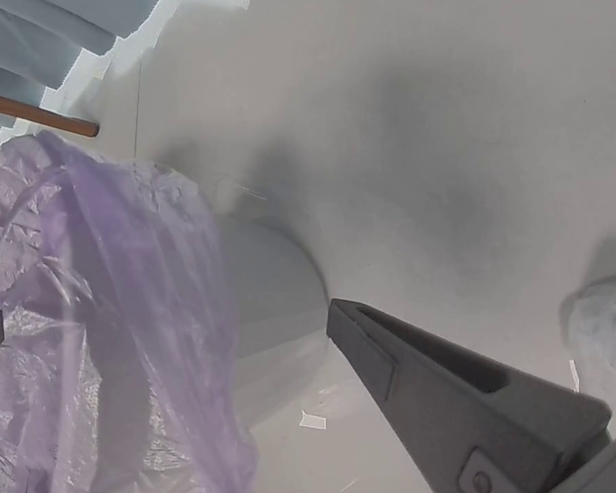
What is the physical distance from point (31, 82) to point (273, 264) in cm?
69.4

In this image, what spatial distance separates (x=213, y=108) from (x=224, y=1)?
15.0cm

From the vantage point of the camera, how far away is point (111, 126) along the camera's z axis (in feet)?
1.633

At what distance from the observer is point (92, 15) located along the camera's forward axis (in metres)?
0.389

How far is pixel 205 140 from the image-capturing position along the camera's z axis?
1.283 ft

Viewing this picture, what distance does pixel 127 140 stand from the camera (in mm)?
470

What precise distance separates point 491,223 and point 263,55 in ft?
0.891

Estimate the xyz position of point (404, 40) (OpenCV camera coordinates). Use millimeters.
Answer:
(92, -163, 278)

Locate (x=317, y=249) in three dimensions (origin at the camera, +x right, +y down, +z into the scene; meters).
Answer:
(0.009, 0.002, 0.324)

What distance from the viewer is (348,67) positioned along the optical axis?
1.001ft

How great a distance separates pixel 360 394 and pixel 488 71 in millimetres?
261

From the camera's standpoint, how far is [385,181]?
296 millimetres

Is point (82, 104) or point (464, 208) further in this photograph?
point (82, 104)

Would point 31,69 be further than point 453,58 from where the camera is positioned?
Yes

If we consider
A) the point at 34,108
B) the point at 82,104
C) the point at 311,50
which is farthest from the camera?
the point at 82,104

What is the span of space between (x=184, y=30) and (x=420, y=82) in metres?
0.337

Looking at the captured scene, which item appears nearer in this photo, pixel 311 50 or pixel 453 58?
pixel 453 58

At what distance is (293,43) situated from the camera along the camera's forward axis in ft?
1.086

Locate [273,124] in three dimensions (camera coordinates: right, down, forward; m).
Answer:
(-0.030, -0.119, 0.346)

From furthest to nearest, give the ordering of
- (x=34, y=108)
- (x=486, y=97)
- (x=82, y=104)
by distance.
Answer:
1. (x=82, y=104)
2. (x=34, y=108)
3. (x=486, y=97)

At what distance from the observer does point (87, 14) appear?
0.382 metres

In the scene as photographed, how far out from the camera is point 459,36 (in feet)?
0.841

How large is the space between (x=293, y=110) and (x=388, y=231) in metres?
0.144
